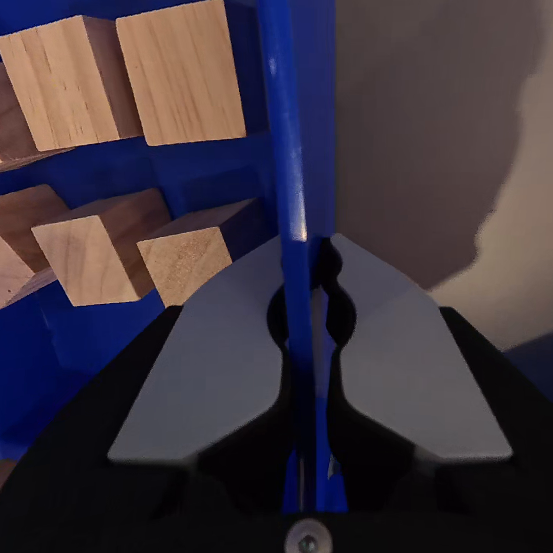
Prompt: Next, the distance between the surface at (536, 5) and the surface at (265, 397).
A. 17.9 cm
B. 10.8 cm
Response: A

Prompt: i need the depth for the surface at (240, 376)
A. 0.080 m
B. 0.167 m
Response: A

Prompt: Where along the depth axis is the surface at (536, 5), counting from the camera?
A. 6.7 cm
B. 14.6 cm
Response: B

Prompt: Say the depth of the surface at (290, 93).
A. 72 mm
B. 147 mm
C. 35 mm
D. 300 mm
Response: A

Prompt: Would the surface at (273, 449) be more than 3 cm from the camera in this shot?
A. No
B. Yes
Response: B

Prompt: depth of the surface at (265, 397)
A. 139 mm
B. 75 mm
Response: B

